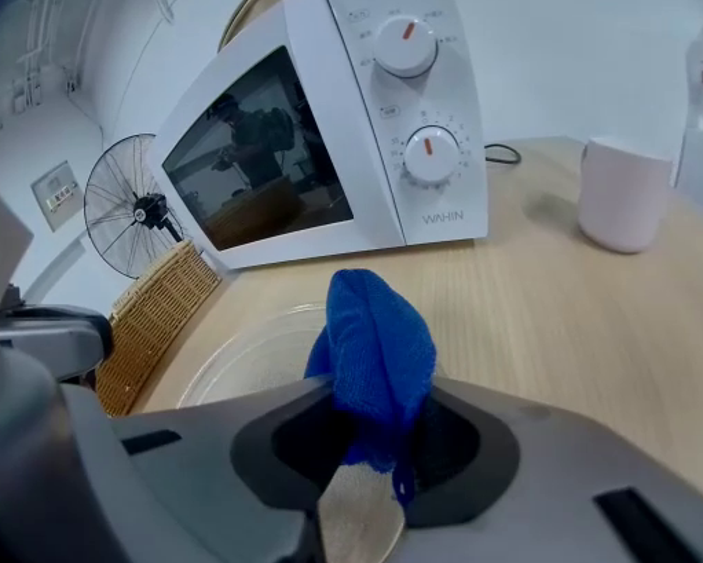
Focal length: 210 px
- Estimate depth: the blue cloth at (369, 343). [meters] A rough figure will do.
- 0.09 meters.
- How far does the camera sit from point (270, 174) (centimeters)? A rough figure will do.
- 20 centimeters.
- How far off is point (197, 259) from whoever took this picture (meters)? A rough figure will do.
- 0.34 meters.
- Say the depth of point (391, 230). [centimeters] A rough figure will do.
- 20 centimeters.
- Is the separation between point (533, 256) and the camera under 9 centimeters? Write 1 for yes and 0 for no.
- 0
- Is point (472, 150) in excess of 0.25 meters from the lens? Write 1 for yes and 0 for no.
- 0
